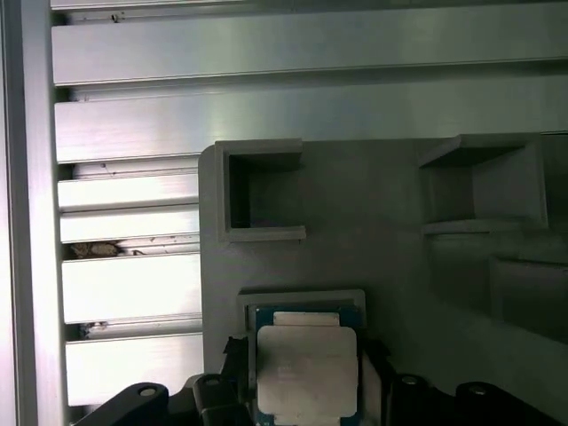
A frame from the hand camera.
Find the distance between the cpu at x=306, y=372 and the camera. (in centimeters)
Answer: 14.4 cm
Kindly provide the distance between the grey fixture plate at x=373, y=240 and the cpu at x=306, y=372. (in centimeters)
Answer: 6.8 cm
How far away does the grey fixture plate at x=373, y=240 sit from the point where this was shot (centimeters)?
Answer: 17.0 cm
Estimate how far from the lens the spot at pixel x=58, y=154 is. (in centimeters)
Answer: 17.4 cm
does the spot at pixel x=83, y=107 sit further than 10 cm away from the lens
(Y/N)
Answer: Y
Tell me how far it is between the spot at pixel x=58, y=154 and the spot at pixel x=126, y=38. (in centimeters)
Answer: 6.9 cm
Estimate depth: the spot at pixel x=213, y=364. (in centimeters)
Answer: 16.6 cm
